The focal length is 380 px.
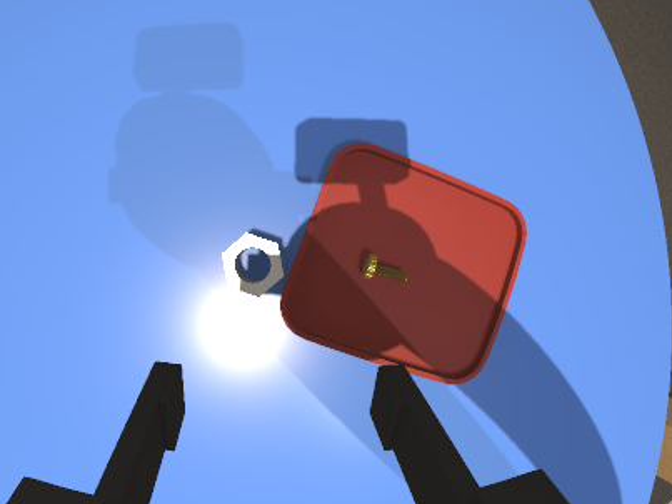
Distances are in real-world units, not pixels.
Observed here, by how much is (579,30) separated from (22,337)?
1.713 ft

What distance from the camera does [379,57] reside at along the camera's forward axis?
0.237 m

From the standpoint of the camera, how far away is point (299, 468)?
23.2cm

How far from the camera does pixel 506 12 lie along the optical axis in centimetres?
25.0

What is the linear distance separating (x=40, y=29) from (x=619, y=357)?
55.6cm

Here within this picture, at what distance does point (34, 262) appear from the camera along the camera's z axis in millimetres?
208

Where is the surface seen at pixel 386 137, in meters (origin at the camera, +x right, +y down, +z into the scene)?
(0.033, -0.072, 0.237)

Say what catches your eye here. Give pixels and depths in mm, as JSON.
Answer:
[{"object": "tray", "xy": [412, 237], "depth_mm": 236}, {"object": "bolt", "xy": [381, 269], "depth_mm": 223}, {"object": "nut", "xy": [234, 274], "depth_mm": 209}]

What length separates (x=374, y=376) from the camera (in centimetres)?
23.7

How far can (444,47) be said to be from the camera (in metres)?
0.243

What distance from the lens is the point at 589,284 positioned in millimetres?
257

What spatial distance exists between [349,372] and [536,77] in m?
0.254

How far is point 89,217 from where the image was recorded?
0.702 feet

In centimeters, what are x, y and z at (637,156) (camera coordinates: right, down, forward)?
(27.6, -7.0, 26.6)
